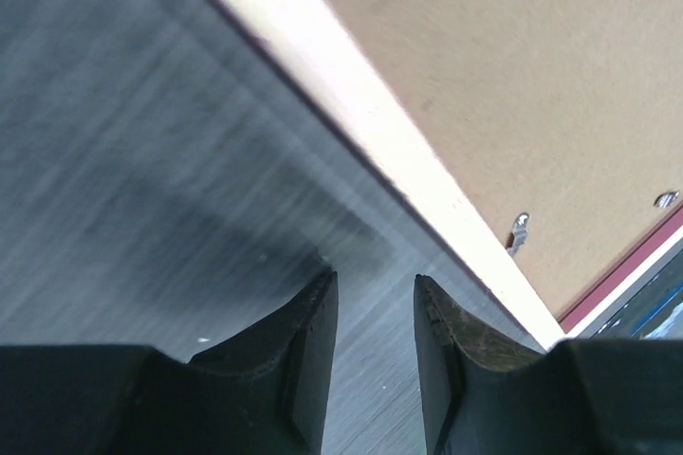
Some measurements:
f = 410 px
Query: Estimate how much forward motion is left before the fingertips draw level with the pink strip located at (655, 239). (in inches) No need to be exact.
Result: 3 inches
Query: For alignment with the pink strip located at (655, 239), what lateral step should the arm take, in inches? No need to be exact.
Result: right: 7 inches
